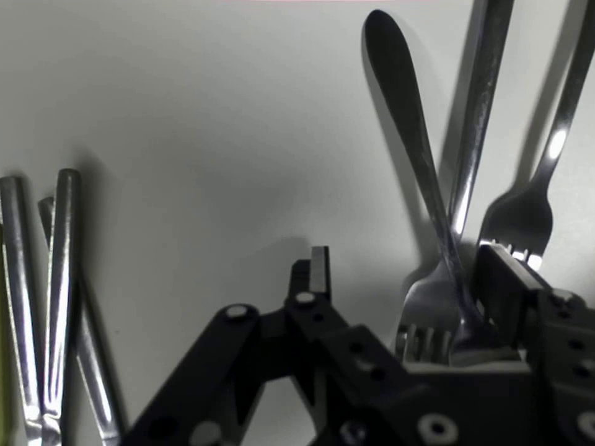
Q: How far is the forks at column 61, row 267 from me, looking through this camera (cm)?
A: 19.2 centimetres from the camera.
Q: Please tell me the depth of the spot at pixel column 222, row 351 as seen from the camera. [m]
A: Roughly 0.101 metres from the viewpoint.
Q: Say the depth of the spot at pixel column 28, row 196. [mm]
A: Depth: 199 millimetres.
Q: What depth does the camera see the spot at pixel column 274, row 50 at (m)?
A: The camera is 0.177 metres from the spot at pixel column 274, row 50.
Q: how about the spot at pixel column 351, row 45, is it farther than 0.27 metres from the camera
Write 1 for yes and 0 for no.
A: 0
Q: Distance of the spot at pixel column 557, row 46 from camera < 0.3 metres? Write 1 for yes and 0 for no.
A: 1
